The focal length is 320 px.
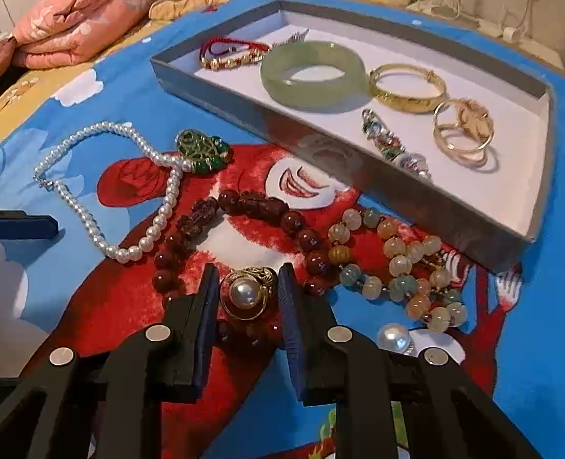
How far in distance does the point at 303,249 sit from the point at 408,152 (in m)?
0.085

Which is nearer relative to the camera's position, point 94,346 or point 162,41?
point 94,346

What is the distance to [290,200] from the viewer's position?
163 millimetres

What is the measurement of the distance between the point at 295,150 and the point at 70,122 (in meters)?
0.224

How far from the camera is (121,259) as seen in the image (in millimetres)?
149

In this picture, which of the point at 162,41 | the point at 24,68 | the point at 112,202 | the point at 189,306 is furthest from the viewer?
the point at 24,68

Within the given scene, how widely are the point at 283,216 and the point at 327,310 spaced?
0.063 meters

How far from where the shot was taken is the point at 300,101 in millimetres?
198

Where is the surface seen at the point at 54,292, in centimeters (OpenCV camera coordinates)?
(-12.8, 4.0, 14.3)

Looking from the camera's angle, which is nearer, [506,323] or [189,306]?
[189,306]

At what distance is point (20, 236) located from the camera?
0.150m

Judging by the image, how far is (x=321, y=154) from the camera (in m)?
0.163

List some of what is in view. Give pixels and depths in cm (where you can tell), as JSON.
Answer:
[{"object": "loose pearl", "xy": [395, 338], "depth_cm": 11.2}, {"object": "dark red bead bracelet", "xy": [246, 212]}]

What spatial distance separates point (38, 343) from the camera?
0.125 m

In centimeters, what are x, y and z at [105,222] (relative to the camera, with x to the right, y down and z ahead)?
(-10.5, -0.2, 16.8)

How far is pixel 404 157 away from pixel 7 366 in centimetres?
24.9

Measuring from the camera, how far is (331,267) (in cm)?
13.9

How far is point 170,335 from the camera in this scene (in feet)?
0.253
